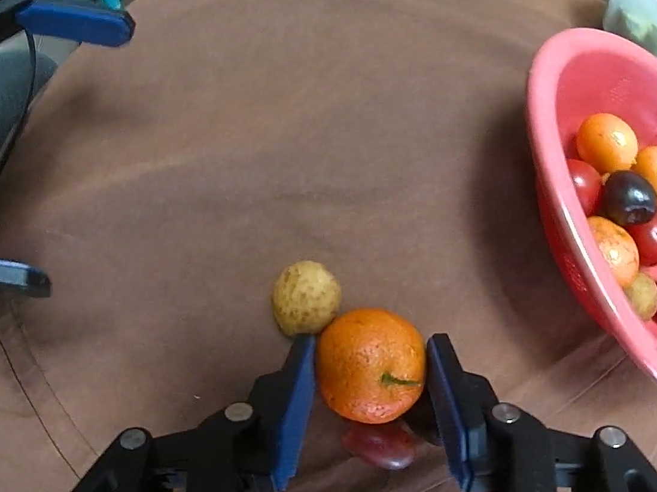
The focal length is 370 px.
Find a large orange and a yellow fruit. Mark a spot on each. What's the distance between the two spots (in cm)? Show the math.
Large orange: at (620, 250), depth ≈ 13.0 cm
Yellow fruit: at (307, 294), depth ≈ 12.2 cm
Gap in the image plane ≈ 12.8 cm
Depth gap = 13.0 − 12.2 = 0.8 cm
Distance = √(gap in the image plane² + depth gap²) = √(12.8² + 0.8²) = 12.8 cm
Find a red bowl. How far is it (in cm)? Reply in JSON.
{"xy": [583, 72], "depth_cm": 15.0}
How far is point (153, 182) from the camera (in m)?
0.148
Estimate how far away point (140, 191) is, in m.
0.145
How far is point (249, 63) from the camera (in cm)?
17.5
